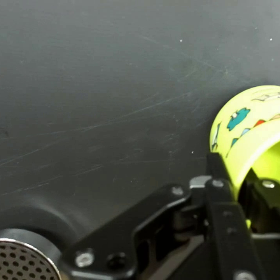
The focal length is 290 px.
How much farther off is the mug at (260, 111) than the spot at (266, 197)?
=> About 4.2 centimeters.
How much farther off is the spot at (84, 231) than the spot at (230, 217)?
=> About 18.0 centimeters.
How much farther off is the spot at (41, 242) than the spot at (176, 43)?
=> About 4.9 centimeters.
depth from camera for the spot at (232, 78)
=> About 20.6 centimeters.
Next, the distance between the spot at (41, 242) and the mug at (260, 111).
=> About 20.9 centimeters.
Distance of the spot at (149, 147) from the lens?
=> About 23.5 centimeters.
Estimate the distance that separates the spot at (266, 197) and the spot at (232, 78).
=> About 11.9 centimeters.
